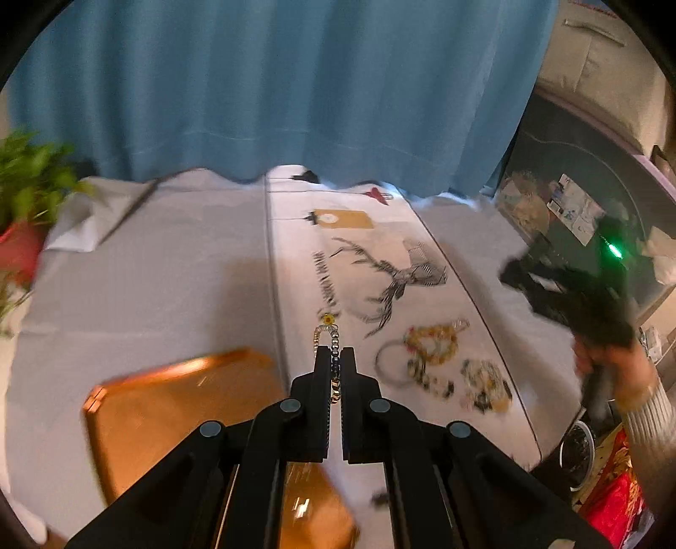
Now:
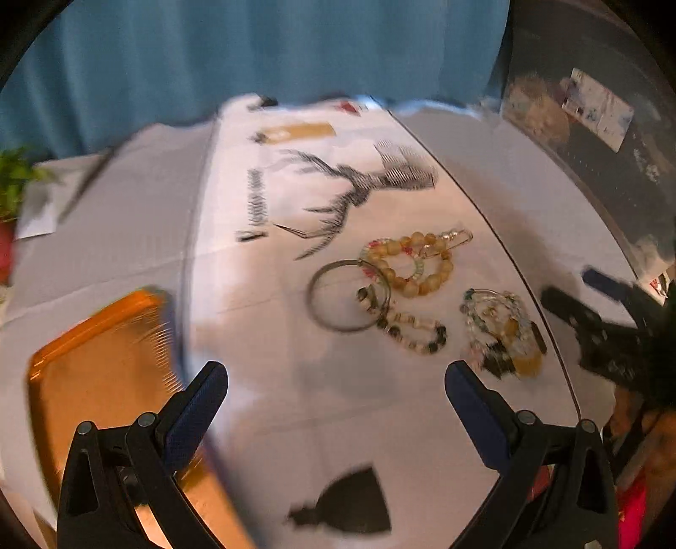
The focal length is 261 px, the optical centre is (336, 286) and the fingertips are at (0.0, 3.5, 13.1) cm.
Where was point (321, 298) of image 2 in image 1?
[384, 366]
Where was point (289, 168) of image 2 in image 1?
[344, 258]
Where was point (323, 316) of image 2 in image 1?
[384, 376]
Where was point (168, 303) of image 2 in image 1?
[271, 368]
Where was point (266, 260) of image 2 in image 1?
[344, 337]
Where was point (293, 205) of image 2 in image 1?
[354, 293]
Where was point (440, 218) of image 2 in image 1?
[450, 310]
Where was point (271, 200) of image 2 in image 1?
[338, 286]
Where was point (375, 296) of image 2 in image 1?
[417, 367]
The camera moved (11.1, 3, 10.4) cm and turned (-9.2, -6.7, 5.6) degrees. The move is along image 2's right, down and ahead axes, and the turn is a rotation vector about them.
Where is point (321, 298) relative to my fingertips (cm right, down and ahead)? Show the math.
In image 1: (384, 366)
Lens distortion: small
Without the rotation = (384, 366) rotated by (9.2, 6.7, -5.6) degrees = (420, 317)
Shift in x = 420 − 321 = 99 px
Pixels from centre = 420 − 336 = 84 px
Depth = (focal length × move right − pixels from centre × move ahead) / shift = (261 × 11.1 − 84 × 10.4) / 99 = (2897.1 − 873.6) / 99 = 2023.5 / 99 = 20.4 cm
Right of the camera = (x − centre x) × depth / focal length = (321 − 336) × 20.4 / 261 = -1.2 cm
Down from the camera = (y − centre y) × depth / focal length = (298 − 286) × 20.4 / 261 = 0.9 cm
Offset = (right, down, depth) − fingertips = (-1.2, 0.9, 20.4) − (0.0, 3.5, 13.1) = (-1.2, -2.6, 7.3) cm
Would the fingertips close on that exact spot? no
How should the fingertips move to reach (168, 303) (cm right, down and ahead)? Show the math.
In image 1: (271, 368)
Lens distortion: too large to triangulate
Depth by eye ≈ 19.4 cm
Right of the camera ≈ -14.7 cm
Down from the camera ≈ 1.5 cm
Offset = (right, down, depth) − fingertips = (-14.7, 1.5, 19.4) − (0.0, 3.5, 13.1) = (-14.7, -2.0, 6.3) cm
Would the fingertips close on that exact spot? no
